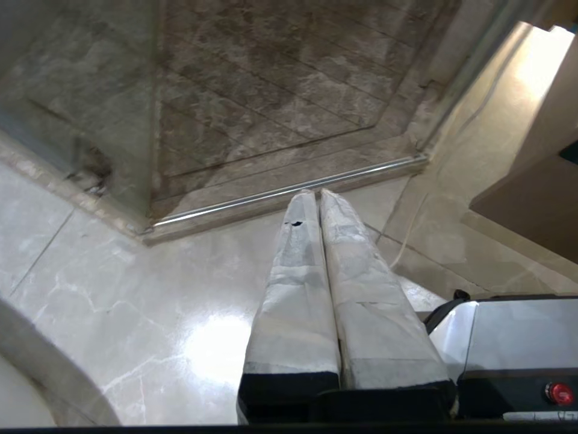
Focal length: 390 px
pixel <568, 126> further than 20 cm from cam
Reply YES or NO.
YES.

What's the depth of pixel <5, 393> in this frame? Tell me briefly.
From the viewpoint of this photo, pixel <5, 393> is 57.6 cm away.

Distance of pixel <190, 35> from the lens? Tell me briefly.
Relative to the camera, pixel <190, 35> sits at a depth of 85.2 cm.

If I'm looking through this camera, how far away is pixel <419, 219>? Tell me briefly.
The estimated depth of pixel <419, 219> from the camera is 79.4 cm.

